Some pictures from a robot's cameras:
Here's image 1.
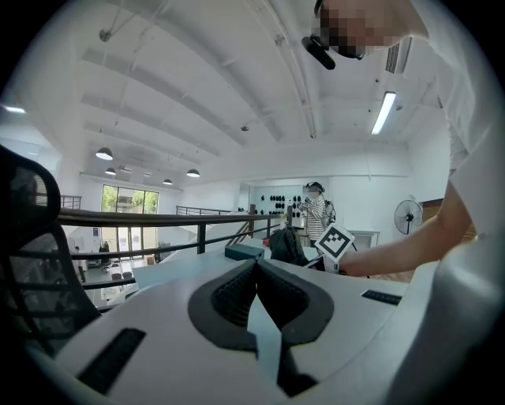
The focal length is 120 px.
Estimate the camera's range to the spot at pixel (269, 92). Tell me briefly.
Roughly 2.03 m from the viewpoint.
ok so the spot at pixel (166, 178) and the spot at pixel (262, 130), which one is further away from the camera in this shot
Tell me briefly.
It's the spot at pixel (166, 178).
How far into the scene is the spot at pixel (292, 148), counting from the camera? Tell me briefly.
I'd estimate 3.55 m.
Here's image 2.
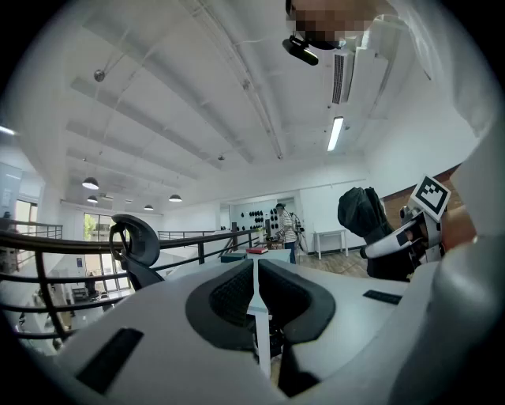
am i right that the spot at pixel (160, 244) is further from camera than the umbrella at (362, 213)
yes
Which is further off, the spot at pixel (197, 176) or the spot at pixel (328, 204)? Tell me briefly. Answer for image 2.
That would be the spot at pixel (197, 176).
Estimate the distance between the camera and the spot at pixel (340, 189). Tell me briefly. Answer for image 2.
Estimated at 3.29 m.
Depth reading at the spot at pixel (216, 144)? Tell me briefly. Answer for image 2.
The camera is 3.43 m from the spot at pixel (216, 144).
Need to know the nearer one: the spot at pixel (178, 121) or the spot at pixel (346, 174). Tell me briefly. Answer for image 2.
I'd say the spot at pixel (178, 121).
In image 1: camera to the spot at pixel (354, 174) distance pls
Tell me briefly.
It's roughly 2.62 m from the lens.
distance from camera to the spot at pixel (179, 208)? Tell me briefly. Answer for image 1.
Around 5.87 m.
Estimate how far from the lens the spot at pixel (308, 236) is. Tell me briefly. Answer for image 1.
About 1.82 m from the camera.
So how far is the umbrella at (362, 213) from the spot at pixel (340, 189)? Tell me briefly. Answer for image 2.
Estimated: 4.04 m.
